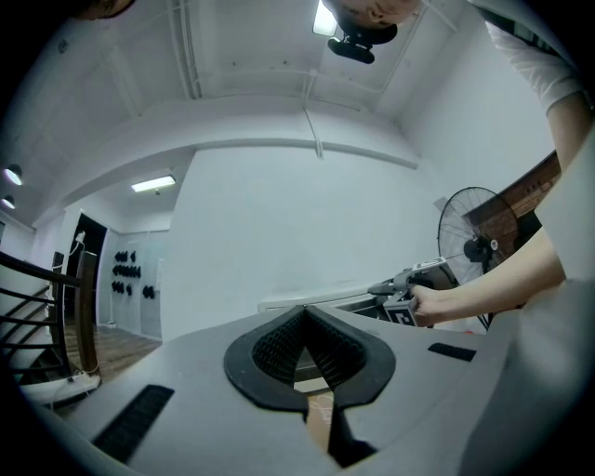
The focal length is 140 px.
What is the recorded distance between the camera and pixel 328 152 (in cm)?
108.2

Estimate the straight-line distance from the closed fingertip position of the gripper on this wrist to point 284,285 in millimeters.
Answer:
608

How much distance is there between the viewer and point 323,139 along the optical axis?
1.065 meters

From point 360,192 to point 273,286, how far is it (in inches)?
34.29

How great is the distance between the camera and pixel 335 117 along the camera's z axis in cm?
128.6

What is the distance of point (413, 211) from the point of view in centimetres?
103.4

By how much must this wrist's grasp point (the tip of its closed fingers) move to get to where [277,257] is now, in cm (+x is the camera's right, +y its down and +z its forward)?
(-13.2, 5.5, 61.3)

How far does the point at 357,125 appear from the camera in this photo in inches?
51.17

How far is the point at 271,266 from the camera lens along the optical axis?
70.2 cm

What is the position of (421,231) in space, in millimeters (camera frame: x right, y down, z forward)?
(1008, -37, 970)

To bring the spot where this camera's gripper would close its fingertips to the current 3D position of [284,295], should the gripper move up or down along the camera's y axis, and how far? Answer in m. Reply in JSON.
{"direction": "down", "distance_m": 0.237}

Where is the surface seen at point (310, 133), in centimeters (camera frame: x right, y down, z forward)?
(8.5, -90.7, 107.6)

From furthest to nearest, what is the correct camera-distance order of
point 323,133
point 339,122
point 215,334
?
1. point 339,122
2. point 323,133
3. point 215,334

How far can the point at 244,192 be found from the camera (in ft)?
2.697

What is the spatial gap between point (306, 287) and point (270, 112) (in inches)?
64.09

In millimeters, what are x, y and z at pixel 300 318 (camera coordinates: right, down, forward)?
(0, 62, 97)

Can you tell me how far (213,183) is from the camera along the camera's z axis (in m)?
0.811

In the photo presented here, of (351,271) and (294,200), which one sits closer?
(351,271)

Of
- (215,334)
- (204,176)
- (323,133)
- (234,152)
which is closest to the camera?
(215,334)

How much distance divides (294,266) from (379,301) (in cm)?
47.6

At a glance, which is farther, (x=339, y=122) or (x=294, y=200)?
(x=339, y=122)

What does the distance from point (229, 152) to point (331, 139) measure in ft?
2.829

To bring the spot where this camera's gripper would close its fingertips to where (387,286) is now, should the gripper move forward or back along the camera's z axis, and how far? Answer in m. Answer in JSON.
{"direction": "forward", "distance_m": 0.151}

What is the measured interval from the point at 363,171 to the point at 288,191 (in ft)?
2.295

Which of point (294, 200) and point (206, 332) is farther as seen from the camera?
point (294, 200)

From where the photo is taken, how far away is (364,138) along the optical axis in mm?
1219

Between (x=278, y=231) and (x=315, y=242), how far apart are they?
0.216 metres
